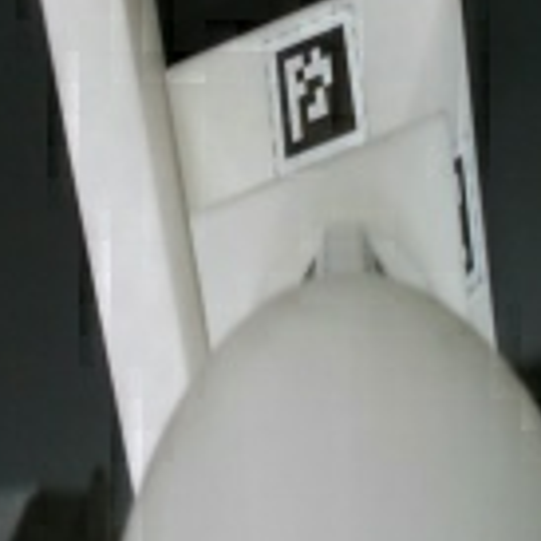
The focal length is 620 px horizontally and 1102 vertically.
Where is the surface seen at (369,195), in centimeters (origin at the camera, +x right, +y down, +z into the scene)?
(2.6, -1.1, 16.4)

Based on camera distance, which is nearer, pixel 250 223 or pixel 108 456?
pixel 250 223

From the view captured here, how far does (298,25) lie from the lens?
0.176 meters

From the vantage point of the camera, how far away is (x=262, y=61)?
178 millimetres

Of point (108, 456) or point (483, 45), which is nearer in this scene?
point (483, 45)

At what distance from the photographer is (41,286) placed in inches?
8.06

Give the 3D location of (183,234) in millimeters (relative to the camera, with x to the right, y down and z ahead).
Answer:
(-25, -6, 178)

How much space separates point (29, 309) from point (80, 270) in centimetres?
1.9

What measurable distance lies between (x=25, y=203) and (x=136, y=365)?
5.5cm

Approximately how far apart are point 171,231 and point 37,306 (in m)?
0.059

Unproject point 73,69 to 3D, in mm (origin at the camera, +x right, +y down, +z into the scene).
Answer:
(-50, -29, 161)

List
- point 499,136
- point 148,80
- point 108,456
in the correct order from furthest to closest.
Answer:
1. point 108,456
2. point 499,136
3. point 148,80

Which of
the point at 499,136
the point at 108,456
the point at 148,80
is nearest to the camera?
the point at 148,80

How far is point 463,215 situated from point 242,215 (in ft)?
0.213

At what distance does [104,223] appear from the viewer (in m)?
0.168

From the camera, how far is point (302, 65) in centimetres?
17.6

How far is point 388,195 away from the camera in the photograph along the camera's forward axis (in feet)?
0.527

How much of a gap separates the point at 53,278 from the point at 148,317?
49 millimetres

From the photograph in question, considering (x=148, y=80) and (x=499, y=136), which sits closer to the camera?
(x=148, y=80)

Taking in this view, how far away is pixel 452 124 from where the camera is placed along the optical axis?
0.175m

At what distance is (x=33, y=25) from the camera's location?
19.1 centimetres

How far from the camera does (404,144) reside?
16.8 cm

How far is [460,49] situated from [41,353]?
0.465ft
